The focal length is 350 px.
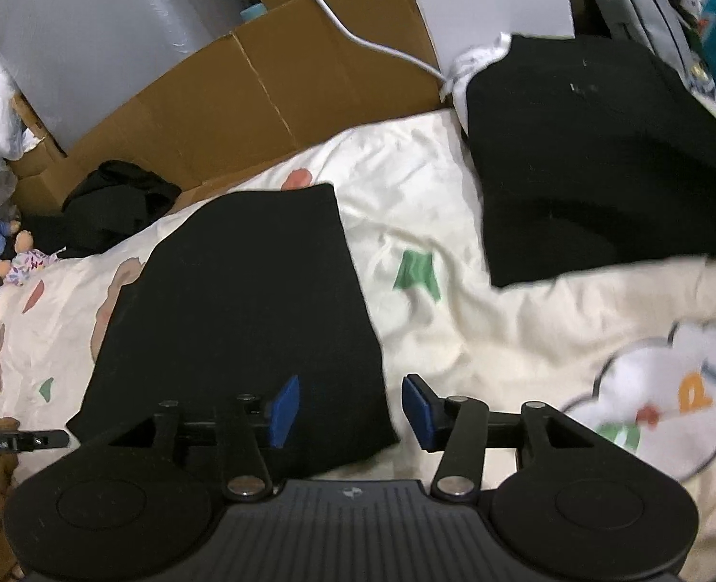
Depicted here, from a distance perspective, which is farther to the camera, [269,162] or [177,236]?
[269,162]

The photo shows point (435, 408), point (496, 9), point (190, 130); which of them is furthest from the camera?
point (190, 130)

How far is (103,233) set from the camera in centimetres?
50.6

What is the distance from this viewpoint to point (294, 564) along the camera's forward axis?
39 mm

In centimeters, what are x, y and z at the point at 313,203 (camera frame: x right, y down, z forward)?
(-3.9, -7.8, 31.4)

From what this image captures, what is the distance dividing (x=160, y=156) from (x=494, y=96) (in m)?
0.547

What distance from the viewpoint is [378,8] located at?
31.6 cm

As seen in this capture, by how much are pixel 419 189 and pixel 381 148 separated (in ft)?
0.285

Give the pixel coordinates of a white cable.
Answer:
[372,46]

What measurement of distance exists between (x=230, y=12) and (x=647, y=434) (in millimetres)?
824

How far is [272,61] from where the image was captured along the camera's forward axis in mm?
388

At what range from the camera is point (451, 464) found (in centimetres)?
6.4

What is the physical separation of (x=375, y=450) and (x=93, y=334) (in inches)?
16.93

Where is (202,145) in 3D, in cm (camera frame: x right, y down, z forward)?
(-25.2, -23.8, 51.3)

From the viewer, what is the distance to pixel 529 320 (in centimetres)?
20.6

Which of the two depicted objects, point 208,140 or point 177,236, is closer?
point 177,236

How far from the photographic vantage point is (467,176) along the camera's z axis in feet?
1.042

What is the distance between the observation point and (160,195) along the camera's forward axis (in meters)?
0.561
